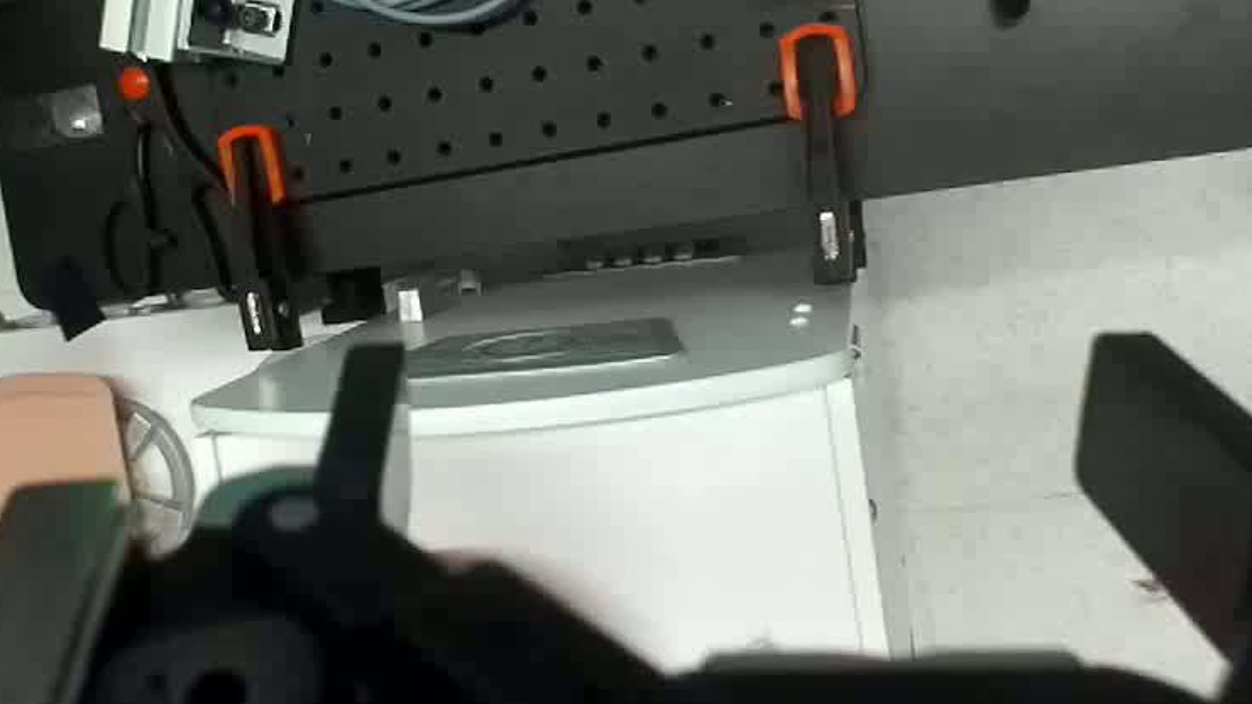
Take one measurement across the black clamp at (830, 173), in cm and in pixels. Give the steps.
Physical span ≈ 11.0 cm
Edge pixels: (812, 24), (844, 284)
Span in the image = √((844 − 812)² + (284 − 24)²) = 262 px
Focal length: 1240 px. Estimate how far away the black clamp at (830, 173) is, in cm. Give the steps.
Depth = focal length × physical span ÷ span in the image = 1240 × 11.0 ÷ 262 = 52.1 cm
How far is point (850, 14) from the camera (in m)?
0.525
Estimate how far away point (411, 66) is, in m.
0.576
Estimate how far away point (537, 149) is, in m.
0.566
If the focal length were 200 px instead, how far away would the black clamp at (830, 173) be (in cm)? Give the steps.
Depth = focal length × physical span ÷ span in the image = 200 × 11.0 ÷ 262 = 8.4 cm
